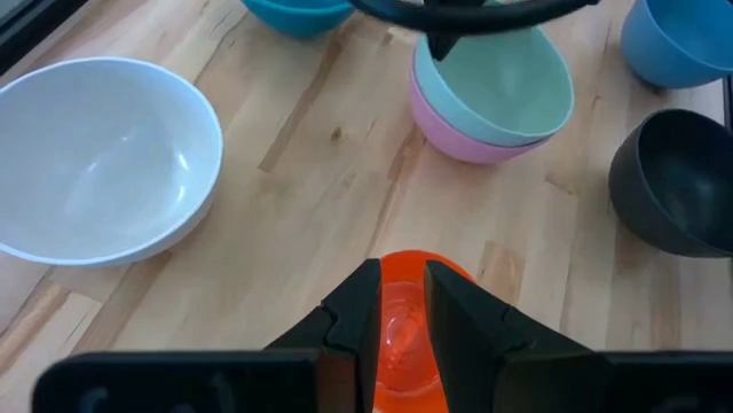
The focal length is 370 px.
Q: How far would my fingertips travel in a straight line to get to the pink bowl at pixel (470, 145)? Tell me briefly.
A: About 9.2 inches.
